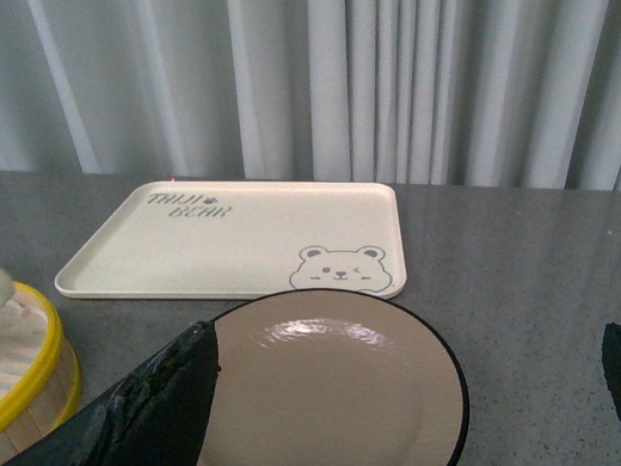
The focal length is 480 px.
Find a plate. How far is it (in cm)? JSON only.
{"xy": [340, 404], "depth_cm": 36.2}
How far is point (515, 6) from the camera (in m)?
0.599
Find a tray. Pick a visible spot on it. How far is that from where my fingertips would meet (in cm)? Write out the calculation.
Where the fingertips would meet: pixel (398, 337), depth ≈ 10.0 cm
Tray: pixel (184, 239), depth ≈ 59.5 cm
Forward = object depth - fingertip depth = 59.5 - 10.0 = 49.5 cm
Right of the fingertips ≈ -22.9 cm
Down from the fingertips ≈ -1.1 cm
Straight-line distance = sqrt(forward^2 + right^2 + down^2) = sqrt(49.5^2 + (-22.9)^2 + (-1.1)^2) = 54.6 cm
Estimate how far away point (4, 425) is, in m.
0.299
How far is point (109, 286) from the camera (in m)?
0.509
